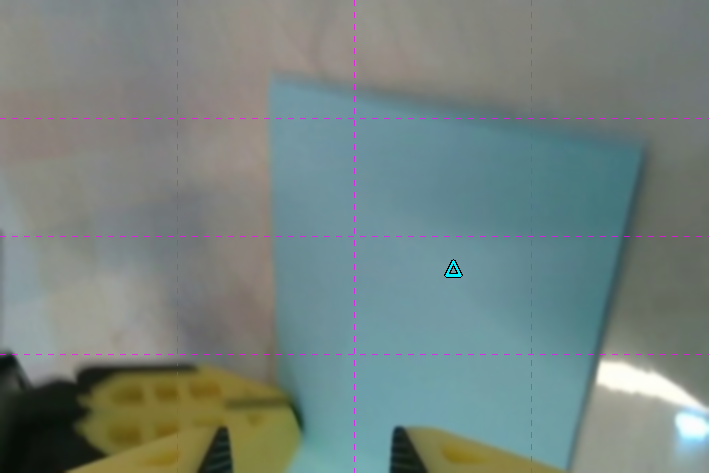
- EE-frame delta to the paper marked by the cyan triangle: Right 1.2 inches / up 0.5 inches / forward 1.6 inches.
